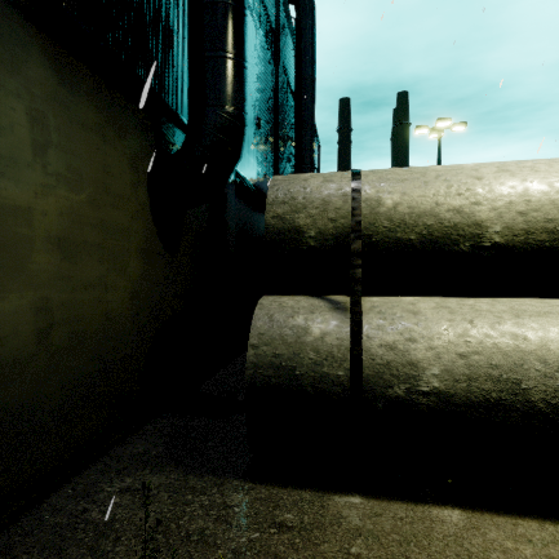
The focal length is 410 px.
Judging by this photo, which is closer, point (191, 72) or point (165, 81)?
point (191, 72)

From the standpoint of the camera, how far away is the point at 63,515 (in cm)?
362

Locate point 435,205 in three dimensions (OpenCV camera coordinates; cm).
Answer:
(183, -87, 517)

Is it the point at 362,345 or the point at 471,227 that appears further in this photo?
the point at 471,227

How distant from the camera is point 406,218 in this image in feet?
17.0

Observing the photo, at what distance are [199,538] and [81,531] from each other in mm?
1047

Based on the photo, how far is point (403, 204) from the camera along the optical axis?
5.23 metres

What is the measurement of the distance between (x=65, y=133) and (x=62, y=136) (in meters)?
0.06

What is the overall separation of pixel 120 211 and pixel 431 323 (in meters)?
4.33

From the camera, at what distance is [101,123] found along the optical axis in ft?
17.4

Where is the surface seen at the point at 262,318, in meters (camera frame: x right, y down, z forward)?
(-0.21, 0.45, 4.80)

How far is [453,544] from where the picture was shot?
3.58 metres

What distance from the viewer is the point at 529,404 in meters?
4.02

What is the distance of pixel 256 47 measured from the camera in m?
14.5

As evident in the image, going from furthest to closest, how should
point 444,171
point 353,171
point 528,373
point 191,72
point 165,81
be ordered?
1. point 165,81
2. point 191,72
3. point 353,171
4. point 444,171
5. point 528,373

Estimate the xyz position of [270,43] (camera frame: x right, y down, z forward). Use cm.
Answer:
(-47, -997, 1773)

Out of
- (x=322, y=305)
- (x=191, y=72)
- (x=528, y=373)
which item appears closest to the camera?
(x=528, y=373)

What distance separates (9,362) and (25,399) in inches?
18.4

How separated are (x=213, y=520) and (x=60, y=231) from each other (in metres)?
3.45

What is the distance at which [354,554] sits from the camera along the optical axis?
3357 mm

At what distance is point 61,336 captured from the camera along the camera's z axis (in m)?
4.51

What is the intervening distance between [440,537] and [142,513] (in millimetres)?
2664
